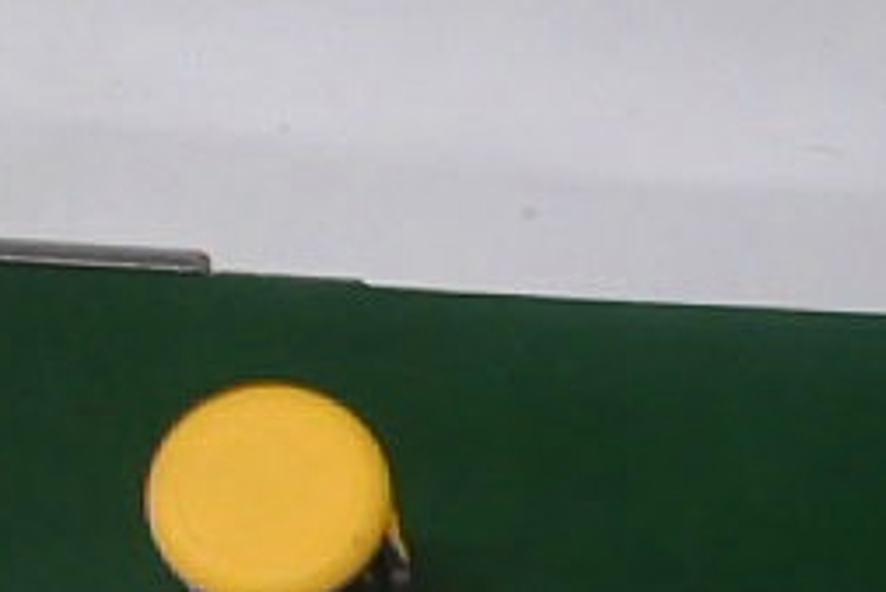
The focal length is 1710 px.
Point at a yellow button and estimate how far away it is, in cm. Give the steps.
Location: (271, 481)
Endpoints: (148, 497), (390, 497)
Span in the image = 390 - 148 = 242 px
True span ~ 4.0 cm
Distance = focal length * true span / span in the image = 1710 * 4.0 / 242 = 28.3 cm
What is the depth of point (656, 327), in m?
0.367
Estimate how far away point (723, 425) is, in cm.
36.1
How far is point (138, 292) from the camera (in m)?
0.361
